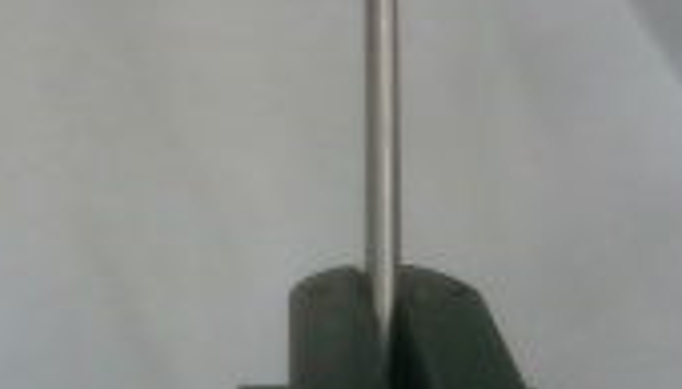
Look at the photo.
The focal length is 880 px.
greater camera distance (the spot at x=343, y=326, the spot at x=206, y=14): The spot at x=206, y=14
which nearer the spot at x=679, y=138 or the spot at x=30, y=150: The spot at x=30, y=150
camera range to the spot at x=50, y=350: 16.8 cm
